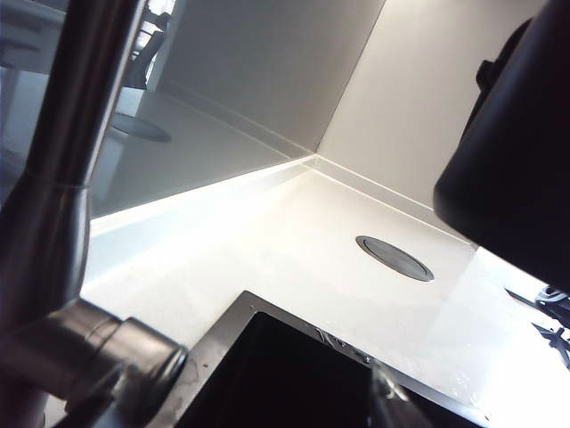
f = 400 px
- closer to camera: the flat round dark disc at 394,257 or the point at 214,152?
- the point at 214,152
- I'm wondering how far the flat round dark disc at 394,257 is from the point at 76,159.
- around 702mm
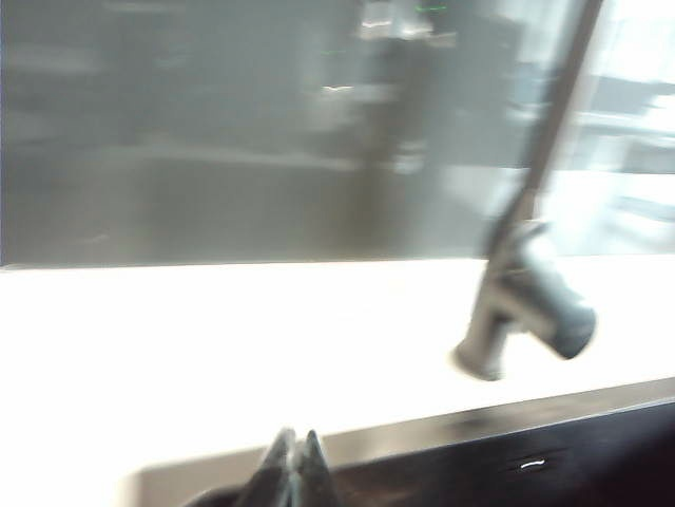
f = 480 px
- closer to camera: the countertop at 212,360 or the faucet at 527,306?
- the faucet
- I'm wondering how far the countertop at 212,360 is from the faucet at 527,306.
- around 220mm
